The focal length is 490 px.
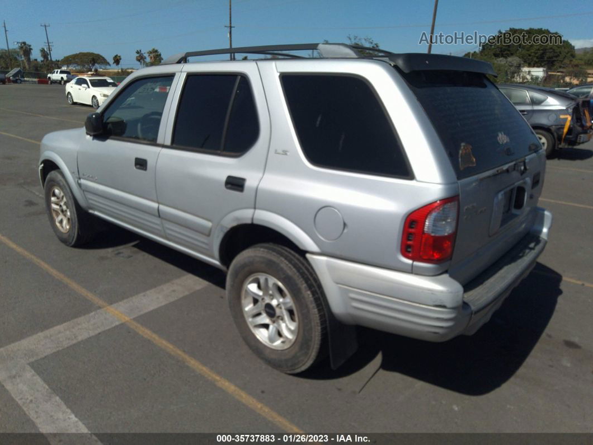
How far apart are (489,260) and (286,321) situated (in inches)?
51.3

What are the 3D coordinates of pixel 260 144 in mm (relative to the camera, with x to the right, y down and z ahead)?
(-226, -490, 3094)

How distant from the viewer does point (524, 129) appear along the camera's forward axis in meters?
3.63

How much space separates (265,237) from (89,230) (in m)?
2.60

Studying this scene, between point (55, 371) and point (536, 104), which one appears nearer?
point (55, 371)

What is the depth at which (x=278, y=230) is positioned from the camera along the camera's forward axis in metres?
2.91

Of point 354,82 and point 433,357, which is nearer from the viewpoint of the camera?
point 354,82

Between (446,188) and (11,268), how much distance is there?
163 inches

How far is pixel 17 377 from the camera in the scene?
10.1 feet

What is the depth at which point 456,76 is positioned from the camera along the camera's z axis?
10.3ft

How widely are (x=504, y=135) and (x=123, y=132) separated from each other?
3.01 meters

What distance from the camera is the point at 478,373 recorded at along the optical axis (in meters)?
3.22

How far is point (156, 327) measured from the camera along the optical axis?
3.70 m

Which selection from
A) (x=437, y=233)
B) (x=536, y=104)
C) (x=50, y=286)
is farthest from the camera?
(x=536, y=104)

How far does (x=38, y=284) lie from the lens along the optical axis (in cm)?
437

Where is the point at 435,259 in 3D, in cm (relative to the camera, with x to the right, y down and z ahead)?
(70, 19, 249)

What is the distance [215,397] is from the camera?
293 centimetres

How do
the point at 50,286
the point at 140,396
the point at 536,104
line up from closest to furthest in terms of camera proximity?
the point at 140,396
the point at 50,286
the point at 536,104

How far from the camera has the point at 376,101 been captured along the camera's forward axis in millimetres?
2662

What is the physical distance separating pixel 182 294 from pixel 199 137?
4.69 ft

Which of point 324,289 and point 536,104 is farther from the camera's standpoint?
point 536,104

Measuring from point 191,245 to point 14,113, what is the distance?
19162 millimetres

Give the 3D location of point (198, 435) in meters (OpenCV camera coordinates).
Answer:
(-0.52, 1.14, 2.64)
